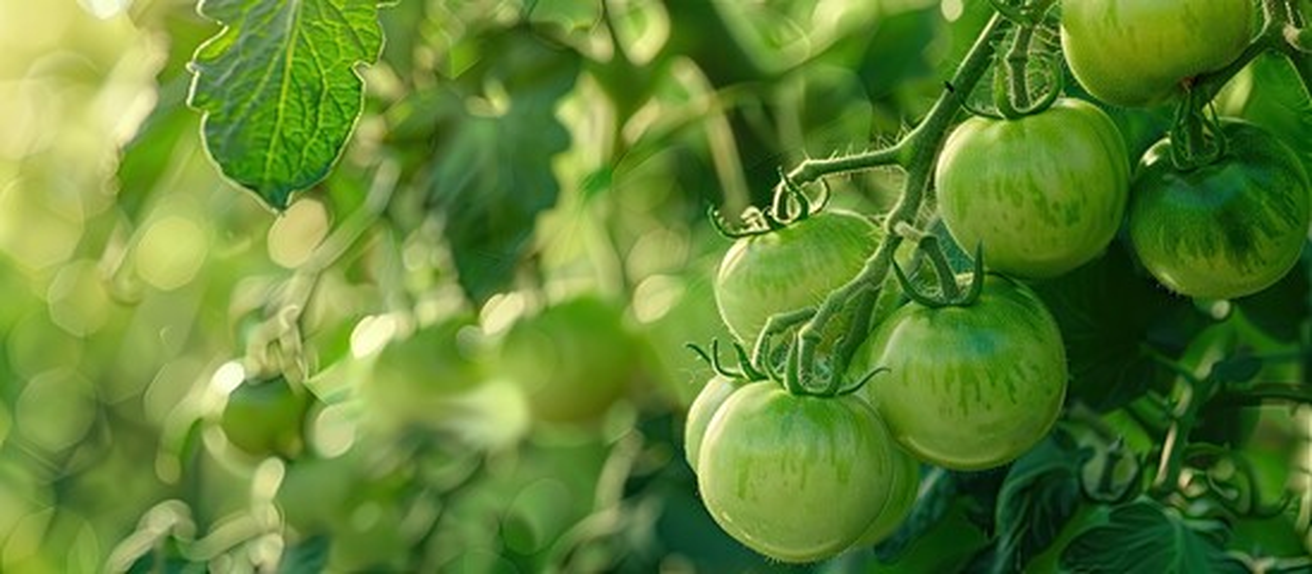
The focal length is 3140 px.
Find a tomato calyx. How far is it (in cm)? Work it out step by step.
Position in the image: (787, 371)
Opposite edges: (689, 347), (885, 369)
Size in pixels = √((885 - 689)² + (369 - 347)²) = 197 px
Actual size ≈ 6.0 cm
Depth = focal length · actual size / size in pixels = 3140 · 6.0 / 197 = 95.6 cm
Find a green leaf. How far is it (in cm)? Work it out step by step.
Position in the image: (500, 156)
Opposite edges: (469, 297), (526, 32)
Size in pixels = √((526 - 469)² + (297 - 32)²) = 271 px
Actual size ≈ 12.1 cm
Depth = focal length · actual size / size in pixels = 3140 · 12.1 / 271 = 140.2 cm
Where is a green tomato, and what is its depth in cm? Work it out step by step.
Position in the image: (969, 376)
Opposite edges: (868, 395), (1064, 359)
Size in pixels = √((1064 - 868)² + (395 - 359)²) = 199 px
Actual size ≈ 6.1 cm
Depth = focal length · actual size / size in pixels = 3140 · 6.1 / 199 = 96.3 cm
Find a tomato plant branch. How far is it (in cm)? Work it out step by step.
Position in the image: (906, 202)
Opposite edges: (801, 369), (997, 15)
Size in pixels = √((997 - 801)² + (369 - 15)²) = 405 px
Actual size ≈ 12.7 cm
Depth = focal length · actual size / size in pixels = 3140 · 12.7 / 405 = 98.5 cm
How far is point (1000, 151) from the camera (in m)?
0.970
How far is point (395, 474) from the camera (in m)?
1.553
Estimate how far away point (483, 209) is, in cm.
139.2
